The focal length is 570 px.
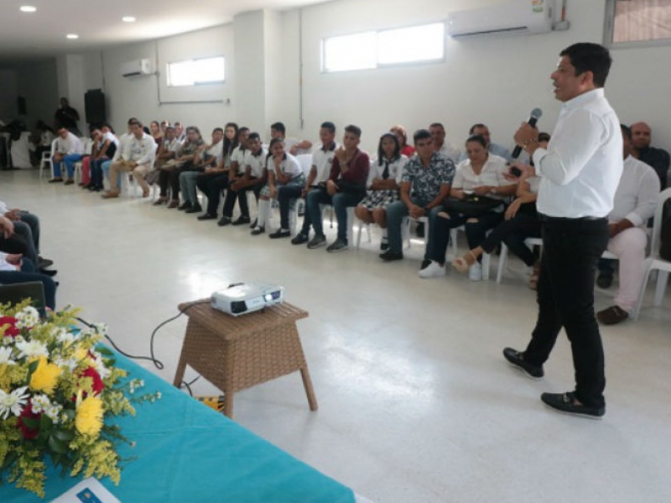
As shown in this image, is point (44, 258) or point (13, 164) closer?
point (44, 258)

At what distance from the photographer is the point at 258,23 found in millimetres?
7847

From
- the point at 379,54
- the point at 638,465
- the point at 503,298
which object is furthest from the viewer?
the point at 379,54

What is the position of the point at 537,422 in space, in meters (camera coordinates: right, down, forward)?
(0.83, 0.71, 2.45)

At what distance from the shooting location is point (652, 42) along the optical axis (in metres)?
4.94

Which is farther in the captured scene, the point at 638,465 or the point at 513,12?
the point at 513,12

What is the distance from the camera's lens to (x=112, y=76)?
478 inches

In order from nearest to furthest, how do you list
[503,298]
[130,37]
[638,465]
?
[638,465]
[503,298]
[130,37]

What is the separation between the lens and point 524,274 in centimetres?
473

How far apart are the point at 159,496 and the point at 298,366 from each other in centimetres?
136

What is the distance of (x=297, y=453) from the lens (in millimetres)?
2131

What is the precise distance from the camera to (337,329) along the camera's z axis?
135 inches

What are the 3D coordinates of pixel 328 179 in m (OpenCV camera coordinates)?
(-0.08, -0.71, 5.66)

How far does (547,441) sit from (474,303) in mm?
1735

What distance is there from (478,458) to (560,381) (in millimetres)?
885

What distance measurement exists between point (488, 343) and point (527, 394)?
60 centimetres

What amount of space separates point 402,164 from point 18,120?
14297 mm

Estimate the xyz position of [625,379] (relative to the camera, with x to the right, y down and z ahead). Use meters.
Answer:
(1.38, 0.62, 2.90)

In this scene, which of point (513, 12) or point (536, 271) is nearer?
point (536, 271)

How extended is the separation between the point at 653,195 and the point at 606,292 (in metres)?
0.74

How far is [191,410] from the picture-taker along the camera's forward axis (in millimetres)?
1284

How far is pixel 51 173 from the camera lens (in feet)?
36.9

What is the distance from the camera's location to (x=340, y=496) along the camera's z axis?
104 cm
